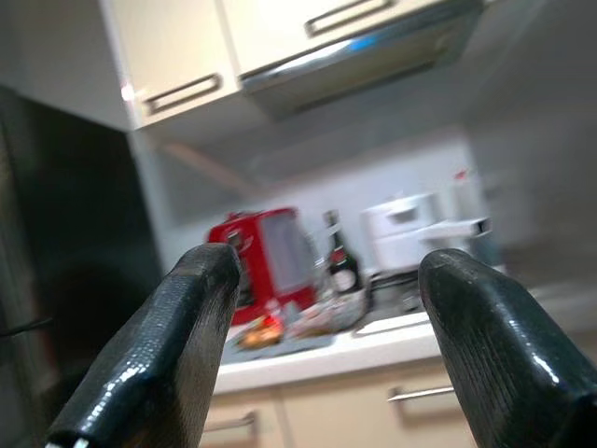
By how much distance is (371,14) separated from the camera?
81.2 cm

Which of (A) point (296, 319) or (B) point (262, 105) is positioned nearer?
(A) point (296, 319)

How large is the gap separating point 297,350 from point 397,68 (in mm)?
753

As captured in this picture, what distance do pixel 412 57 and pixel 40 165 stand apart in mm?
935

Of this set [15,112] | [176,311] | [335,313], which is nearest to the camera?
[176,311]

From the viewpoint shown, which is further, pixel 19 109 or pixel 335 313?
pixel 19 109

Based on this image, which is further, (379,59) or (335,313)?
(379,59)

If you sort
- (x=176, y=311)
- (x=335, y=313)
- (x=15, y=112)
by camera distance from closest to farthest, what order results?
(x=176, y=311)
(x=335, y=313)
(x=15, y=112)

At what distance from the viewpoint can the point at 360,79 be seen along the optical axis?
3.270ft

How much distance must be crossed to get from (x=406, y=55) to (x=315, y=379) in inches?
30.29

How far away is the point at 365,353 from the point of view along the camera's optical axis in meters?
0.589

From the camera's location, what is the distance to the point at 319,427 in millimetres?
621

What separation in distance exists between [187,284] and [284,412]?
2.091 ft

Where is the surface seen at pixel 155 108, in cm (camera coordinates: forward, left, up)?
(91.8, 35.6, 28.4)

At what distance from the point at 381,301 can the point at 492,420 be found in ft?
2.433

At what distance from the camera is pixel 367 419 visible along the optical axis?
60.1cm

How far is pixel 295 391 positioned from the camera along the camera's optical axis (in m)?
0.627

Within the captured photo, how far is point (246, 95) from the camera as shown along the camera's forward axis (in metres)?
0.913

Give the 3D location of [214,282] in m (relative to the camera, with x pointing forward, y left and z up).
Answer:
(0.080, 0.018, -0.012)

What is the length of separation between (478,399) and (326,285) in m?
1.004

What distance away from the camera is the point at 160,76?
907mm

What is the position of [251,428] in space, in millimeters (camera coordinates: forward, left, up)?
(645, 85, -350)

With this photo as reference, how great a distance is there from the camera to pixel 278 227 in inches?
38.82
